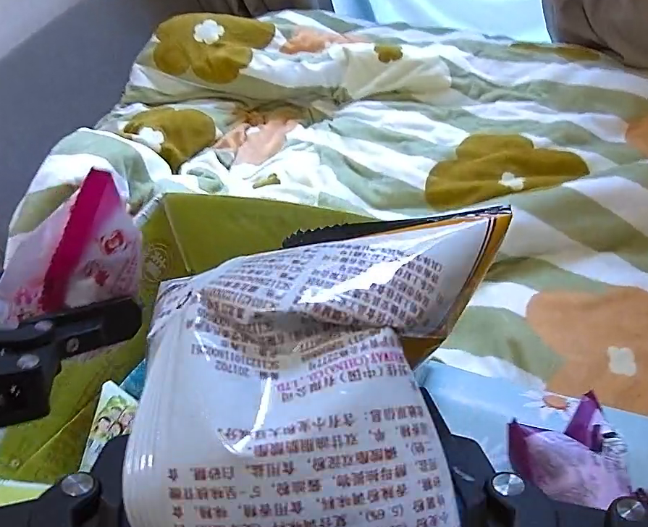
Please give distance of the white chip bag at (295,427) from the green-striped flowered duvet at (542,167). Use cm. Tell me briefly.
Close to 80.9 cm.

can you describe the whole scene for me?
a shiny white package with lots of small printed text fills the front, with black gripper parts around it. a green box and some pink and purple packets are nearby. behind them is a bed with a striped bedspread with big flowers on it.

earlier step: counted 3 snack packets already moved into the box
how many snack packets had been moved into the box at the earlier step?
3 packets

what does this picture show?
a white snack bag covered in printed text is up close between black gripper parts, with a green box and a bed behind it.

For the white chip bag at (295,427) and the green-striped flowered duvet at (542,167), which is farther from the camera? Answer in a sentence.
The green-striped flowered duvet, it's more distant.

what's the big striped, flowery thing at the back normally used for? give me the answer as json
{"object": "duvet", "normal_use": "keeping warm in bed"}

